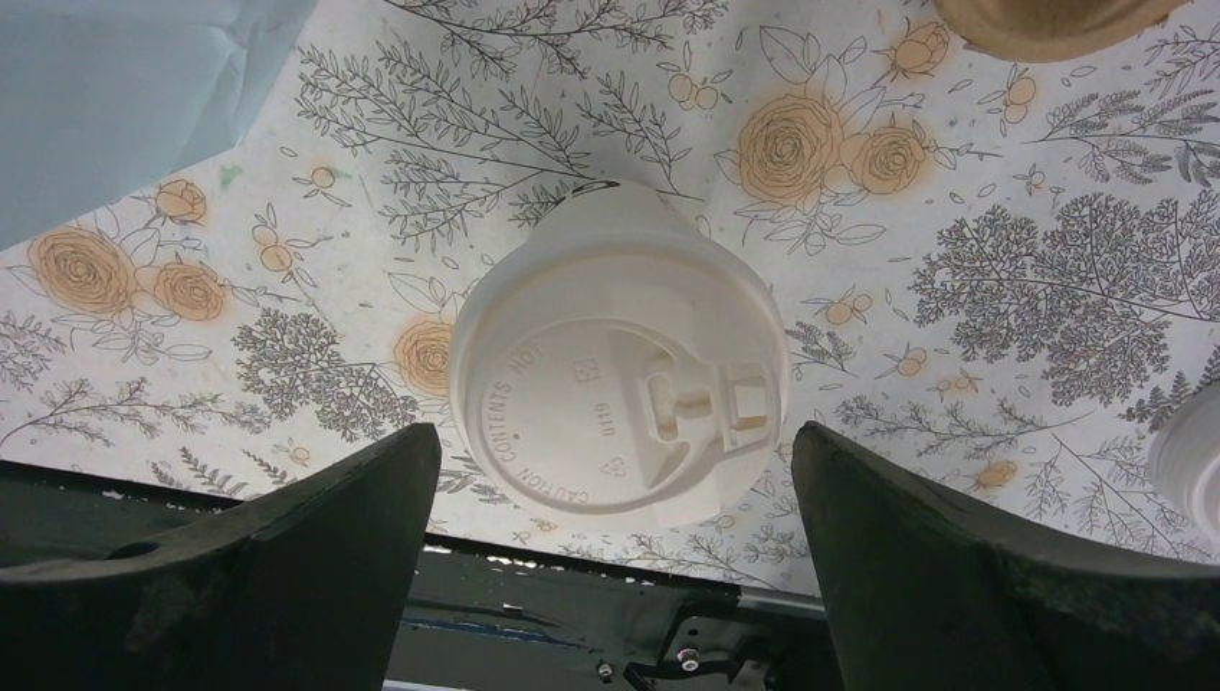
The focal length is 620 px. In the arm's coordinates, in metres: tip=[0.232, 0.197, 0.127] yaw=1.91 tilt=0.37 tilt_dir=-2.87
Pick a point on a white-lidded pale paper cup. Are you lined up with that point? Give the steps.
White-lidded pale paper cup: at (620, 366)
Spot straight below the gripper: (612, 423)
Error right in the image ≈ 0.002 m
Error up in the image ≈ 0.015 m
Image right, in the arm's axes = (cos(yaw), sin(yaw)) = (cos(1.91), sin(1.91)) = (-0.333, 0.943)
Image up, in the arm's axes = (-sin(yaw), cos(yaw)) = (-0.943, -0.333)
Move = error right · image right + error up · image up = 0.002 · (-0.333, 0.943) + 0.015 · (-0.943, -0.333) = (-0.015, -0.003) m
Goal = tip + move = (0.232, 0.197) + (-0.015, -0.003) = (0.217, 0.194) m
Length of the move = √((-0.015)² + (-0.003)²) = 0.015 m
Lined up (within 0.02 m)? 0.015 < 0.02, so yes
